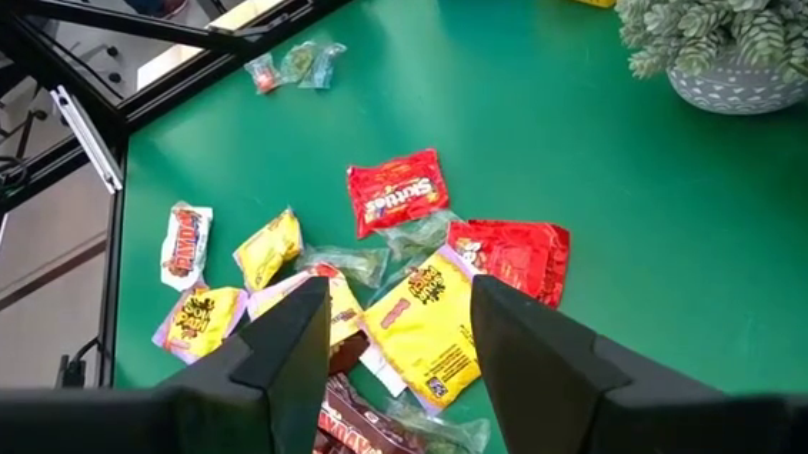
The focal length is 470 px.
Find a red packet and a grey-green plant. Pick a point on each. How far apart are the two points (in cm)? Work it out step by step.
Red packet: at (399, 193), depth ≈ 39.3 cm
Grey-green plant: at (721, 33), depth ≈ 26.5 cm
Gap in the image plane ≈ 19.3 cm
Depth gap = 39.3 − 26.5 = 12.8 cm
Straight-line distance = √(gap in the image plane² + depth gap²) = √(19.3² + 12.8²) = 23.2 cm
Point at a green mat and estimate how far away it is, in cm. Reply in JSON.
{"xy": [643, 199], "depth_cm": 31.5}
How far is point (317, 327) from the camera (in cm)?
8.7
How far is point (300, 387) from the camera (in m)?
0.07
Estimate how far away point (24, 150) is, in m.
2.68
